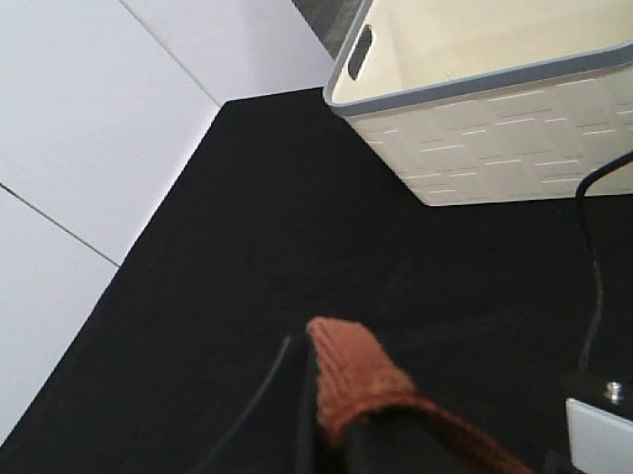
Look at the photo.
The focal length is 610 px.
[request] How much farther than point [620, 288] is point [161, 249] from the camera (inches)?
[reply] 20.6 inches.
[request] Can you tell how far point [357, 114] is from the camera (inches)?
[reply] 26.8 inches.
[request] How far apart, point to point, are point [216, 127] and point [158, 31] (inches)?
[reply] 8.4 inches.
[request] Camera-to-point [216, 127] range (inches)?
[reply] 49.2 inches.
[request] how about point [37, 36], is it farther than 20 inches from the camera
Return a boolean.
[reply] True
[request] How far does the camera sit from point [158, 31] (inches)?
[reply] 45.5 inches.
